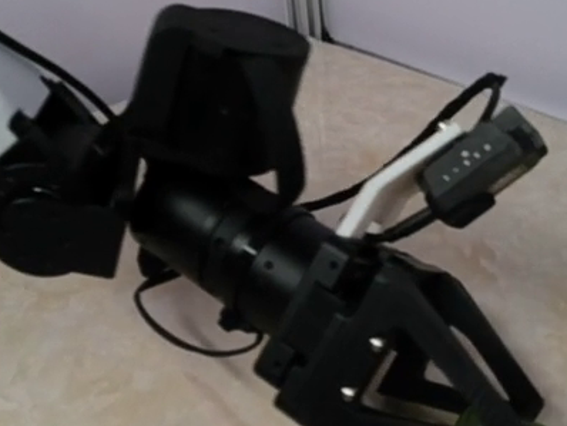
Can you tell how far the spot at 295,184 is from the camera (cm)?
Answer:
30.4 centimetres.
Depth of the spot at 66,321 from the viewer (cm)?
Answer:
44.7 centimetres.
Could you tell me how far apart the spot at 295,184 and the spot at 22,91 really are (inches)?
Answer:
5.0 inches.
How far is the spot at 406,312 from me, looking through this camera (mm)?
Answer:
250 millimetres.
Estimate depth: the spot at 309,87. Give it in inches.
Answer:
29.1 inches.
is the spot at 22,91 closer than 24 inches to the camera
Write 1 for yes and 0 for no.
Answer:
1
